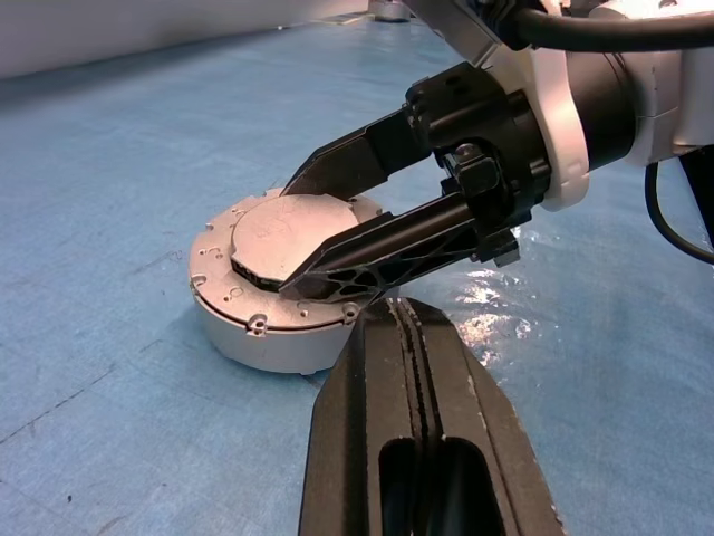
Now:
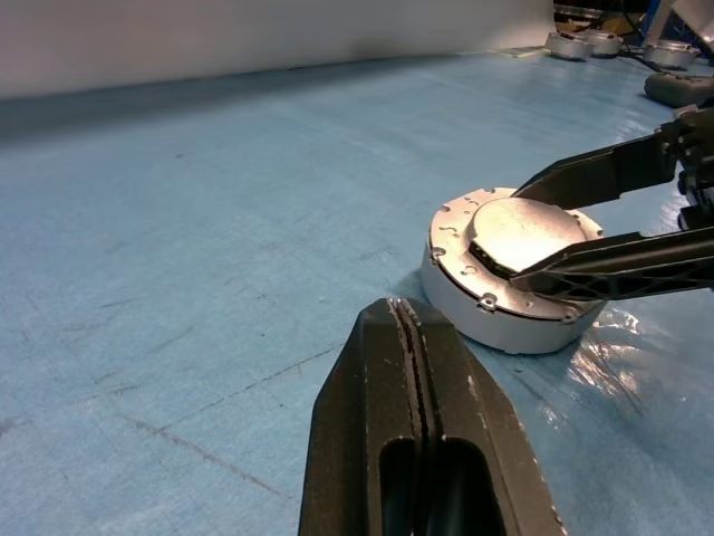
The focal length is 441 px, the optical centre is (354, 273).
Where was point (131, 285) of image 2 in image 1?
out of view
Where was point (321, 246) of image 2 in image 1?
[88, 267]
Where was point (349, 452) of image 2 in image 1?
on the gripper
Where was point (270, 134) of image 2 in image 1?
[45, 145]
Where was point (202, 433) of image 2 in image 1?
out of view
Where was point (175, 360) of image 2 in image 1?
out of view
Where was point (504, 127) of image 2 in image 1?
[319, 98]
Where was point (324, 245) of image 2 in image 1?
[92, 266]
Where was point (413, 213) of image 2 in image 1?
[205, 209]
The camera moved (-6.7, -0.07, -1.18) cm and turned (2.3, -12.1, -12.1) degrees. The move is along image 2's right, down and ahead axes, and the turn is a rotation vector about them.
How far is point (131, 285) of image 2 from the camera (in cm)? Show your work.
In image 1: out of view, so can't triangulate
Depth ~ 22.5 cm
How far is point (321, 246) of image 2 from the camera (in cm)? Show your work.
In image 1: (88, 267)
Lens distortion: small
With the camera's turn undone = (88, 267) rotated by (-2.3, 12.1, 12.1) degrees = (206, 243)
Parallax in x = 206 - 321 = -115 px
Pixels from centre = 206 - 354 = -148 px
Depth = (focal length * move right - pixels from centre * move ahead) / parallax = (441 * (-6.7) - (-148) * (-1.18)) / (-115) = (-2954.7 - 174.64) / (-115) = -3129.34 / (-115) = 27.2 cm
